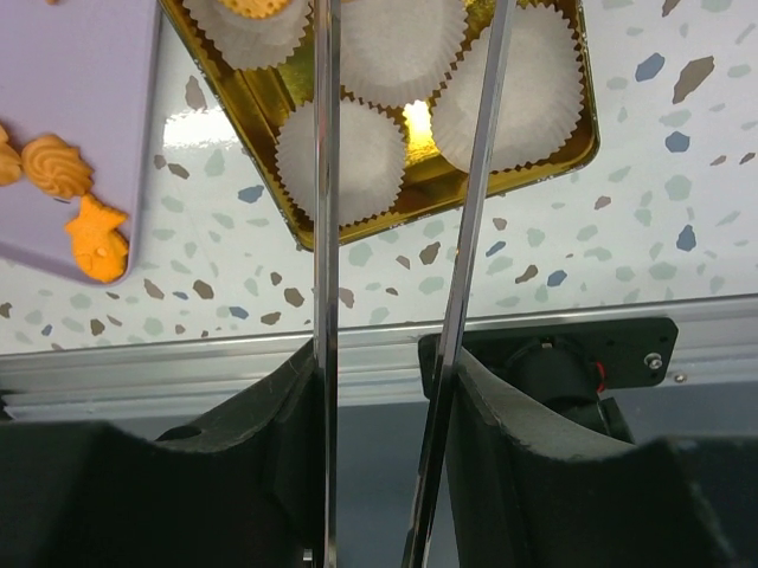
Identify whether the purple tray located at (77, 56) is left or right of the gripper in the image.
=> left
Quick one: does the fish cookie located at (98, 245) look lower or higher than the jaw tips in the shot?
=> higher
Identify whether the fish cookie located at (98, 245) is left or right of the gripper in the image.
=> left
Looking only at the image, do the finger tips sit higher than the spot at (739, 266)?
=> no
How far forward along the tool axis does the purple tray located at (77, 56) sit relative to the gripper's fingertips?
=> roughly 18.5 cm
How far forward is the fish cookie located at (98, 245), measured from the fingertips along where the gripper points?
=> roughly 14.5 cm
